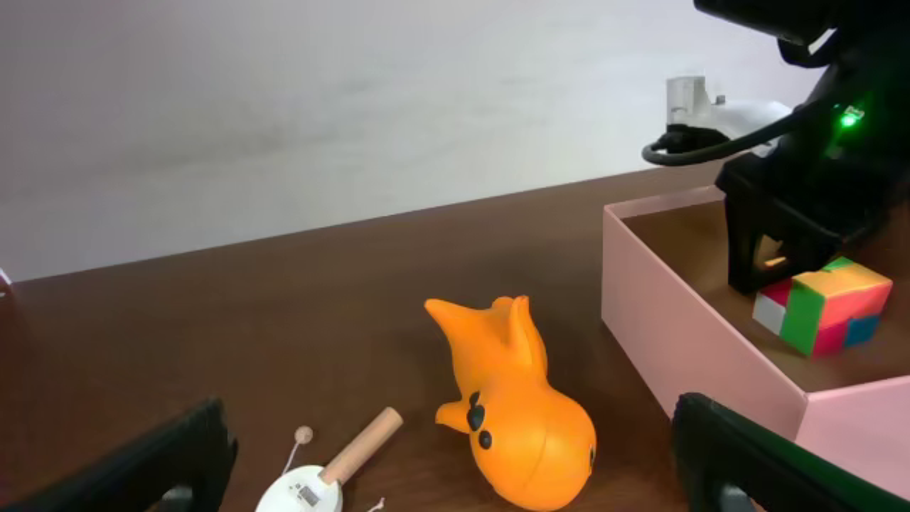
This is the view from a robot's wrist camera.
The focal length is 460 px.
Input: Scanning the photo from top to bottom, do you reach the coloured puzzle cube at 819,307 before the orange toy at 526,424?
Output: yes
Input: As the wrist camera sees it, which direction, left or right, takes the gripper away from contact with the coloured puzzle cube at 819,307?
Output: left
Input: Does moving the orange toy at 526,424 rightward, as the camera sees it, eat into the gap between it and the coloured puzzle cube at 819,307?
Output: yes
